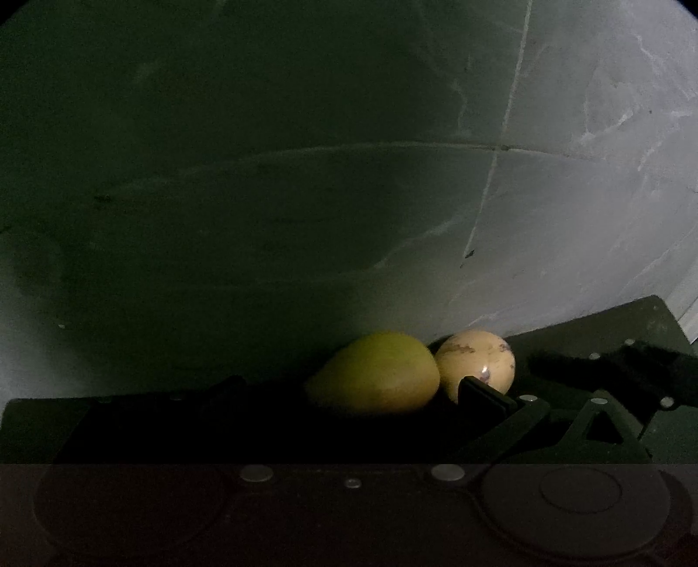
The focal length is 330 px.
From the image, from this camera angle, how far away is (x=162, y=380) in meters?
0.173

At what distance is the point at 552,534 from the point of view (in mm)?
38

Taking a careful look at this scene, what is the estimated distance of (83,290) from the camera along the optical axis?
10.5cm

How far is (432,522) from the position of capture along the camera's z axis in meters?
0.048

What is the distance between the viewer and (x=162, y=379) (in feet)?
0.565

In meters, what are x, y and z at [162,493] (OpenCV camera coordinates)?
(-0.038, 0.038, 0.048)

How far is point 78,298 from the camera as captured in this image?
0.107 metres

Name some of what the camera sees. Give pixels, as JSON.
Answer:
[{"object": "yellow-green mango", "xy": [374, 376]}]

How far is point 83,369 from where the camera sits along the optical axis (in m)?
0.144

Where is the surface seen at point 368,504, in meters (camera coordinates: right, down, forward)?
(0.002, 0.038, 0.053)

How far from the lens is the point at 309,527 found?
47 mm
